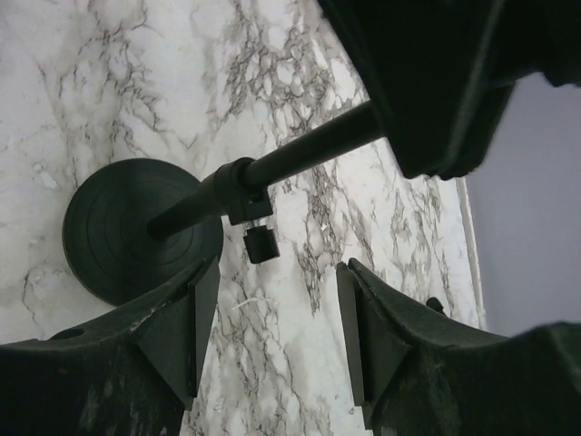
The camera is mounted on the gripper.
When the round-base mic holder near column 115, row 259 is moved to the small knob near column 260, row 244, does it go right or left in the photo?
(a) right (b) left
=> (a)
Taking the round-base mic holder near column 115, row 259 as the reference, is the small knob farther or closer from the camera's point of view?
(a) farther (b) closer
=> (b)
